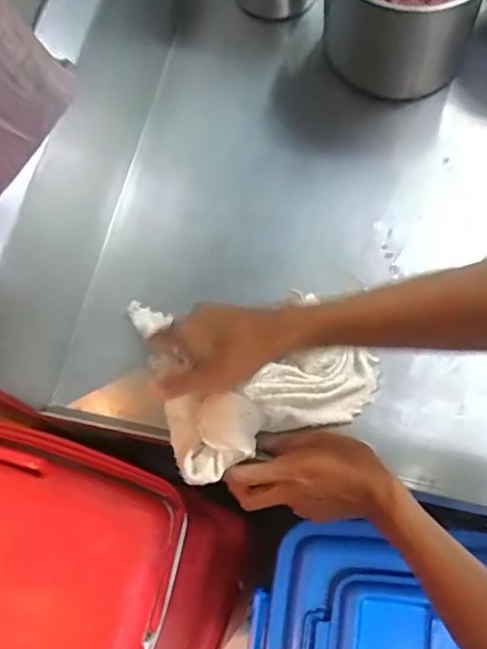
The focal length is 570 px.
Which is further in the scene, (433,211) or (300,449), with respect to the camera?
(433,211)

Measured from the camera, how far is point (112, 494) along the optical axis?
0.608 meters

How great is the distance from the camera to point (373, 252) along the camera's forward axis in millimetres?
586

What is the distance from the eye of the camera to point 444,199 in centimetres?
60.0

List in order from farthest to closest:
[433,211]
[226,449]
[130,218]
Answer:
[130,218] > [433,211] > [226,449]

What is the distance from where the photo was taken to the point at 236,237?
0.624m

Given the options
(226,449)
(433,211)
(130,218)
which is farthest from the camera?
(130,218)

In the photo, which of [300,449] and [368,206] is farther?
[368,206]

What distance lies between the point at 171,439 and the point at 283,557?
0.988 ft

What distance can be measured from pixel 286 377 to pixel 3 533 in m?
0.352

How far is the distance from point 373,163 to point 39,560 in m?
0.548

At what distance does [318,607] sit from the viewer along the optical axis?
0.663 m

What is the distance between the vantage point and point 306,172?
61.6 cm

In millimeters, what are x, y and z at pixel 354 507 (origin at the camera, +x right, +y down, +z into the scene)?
(96, 156, 452)

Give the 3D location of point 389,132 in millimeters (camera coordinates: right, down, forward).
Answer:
(163, -199, 637)

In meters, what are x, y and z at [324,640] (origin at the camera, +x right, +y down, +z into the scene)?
(0.102, 0.398, 0.644)

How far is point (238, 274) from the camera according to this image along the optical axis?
0.625 meters

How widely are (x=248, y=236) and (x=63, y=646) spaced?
46.5cm

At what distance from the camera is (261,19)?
726 millimetres

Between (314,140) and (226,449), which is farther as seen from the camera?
(314,140)

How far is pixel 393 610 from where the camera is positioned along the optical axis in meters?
0.649

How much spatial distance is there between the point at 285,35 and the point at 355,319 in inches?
18.52

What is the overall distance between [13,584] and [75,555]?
0.228 feet
